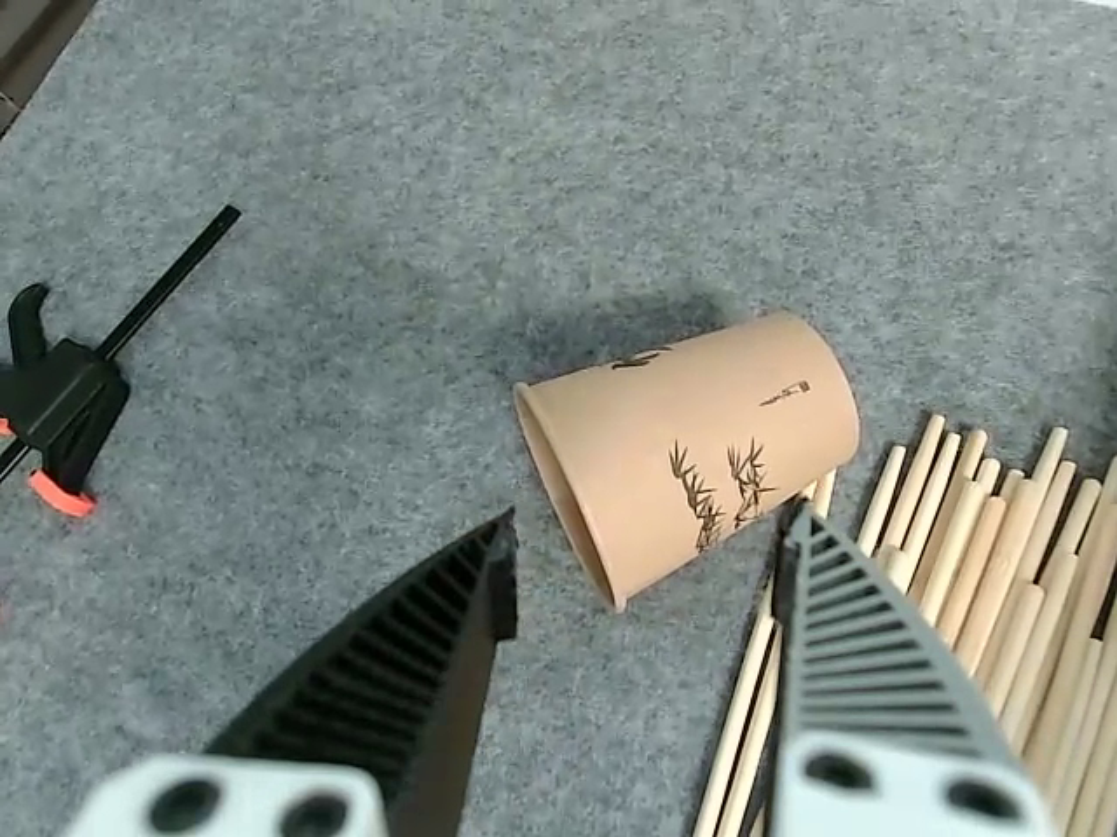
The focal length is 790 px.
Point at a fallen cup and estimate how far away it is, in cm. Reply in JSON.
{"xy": [690, 455], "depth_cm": 21.4}
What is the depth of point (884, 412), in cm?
27.3
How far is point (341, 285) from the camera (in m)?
0.31
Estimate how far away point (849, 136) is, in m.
0.31
